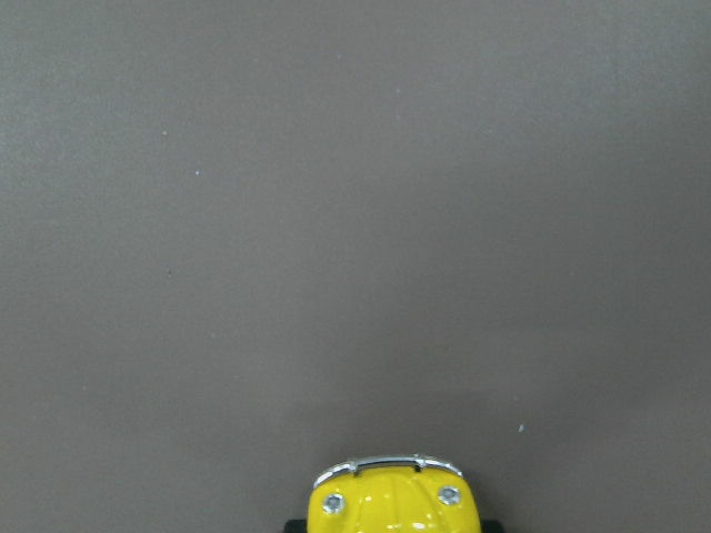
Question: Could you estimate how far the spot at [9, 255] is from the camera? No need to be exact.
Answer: 0.17 m

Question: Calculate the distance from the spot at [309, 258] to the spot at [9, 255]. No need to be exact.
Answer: 0.10 m

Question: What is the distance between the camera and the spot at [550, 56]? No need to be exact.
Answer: 0.18 m

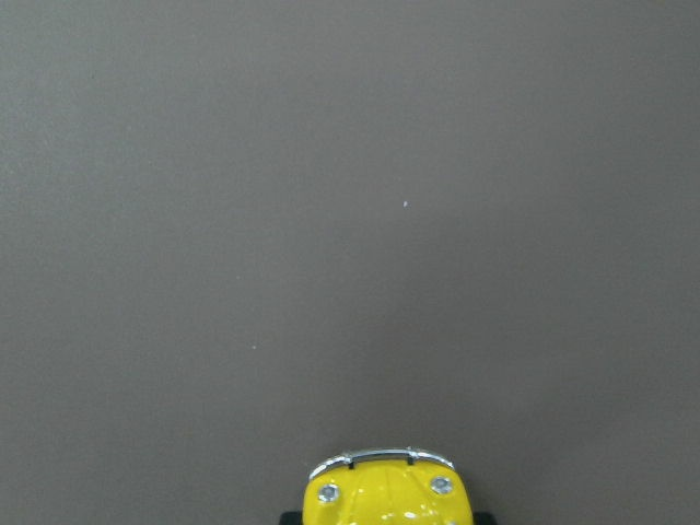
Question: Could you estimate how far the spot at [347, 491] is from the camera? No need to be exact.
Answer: 0.14 m

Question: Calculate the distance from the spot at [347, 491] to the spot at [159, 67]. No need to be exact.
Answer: 0.16 m

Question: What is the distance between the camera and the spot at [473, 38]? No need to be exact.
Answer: 0.20 m

